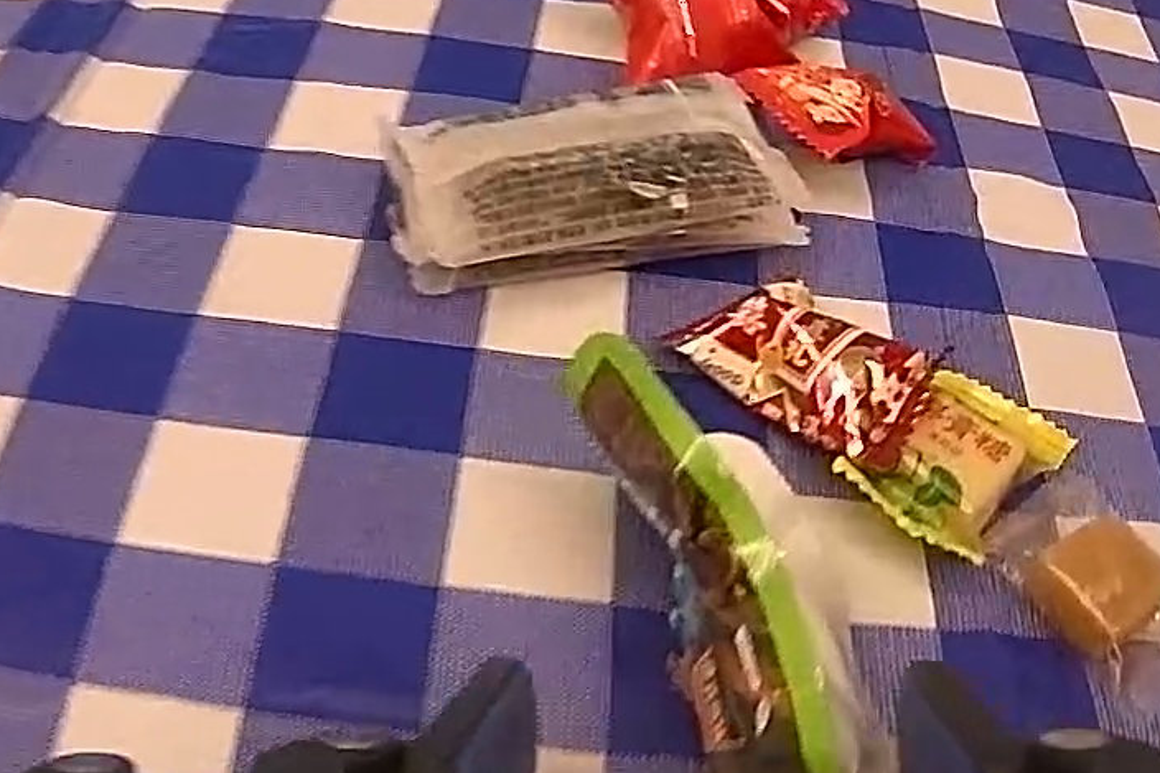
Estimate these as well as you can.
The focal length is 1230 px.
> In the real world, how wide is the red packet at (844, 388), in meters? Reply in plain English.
The red packet at (844, 388) is roughly 0.024 m across.
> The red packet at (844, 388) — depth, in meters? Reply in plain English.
Measured from the camera, the red packet at (844, 388) is 0.228 m away.
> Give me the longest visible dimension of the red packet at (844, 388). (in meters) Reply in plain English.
End to end, the red packet at (844, 388) spans about 0.044 m.
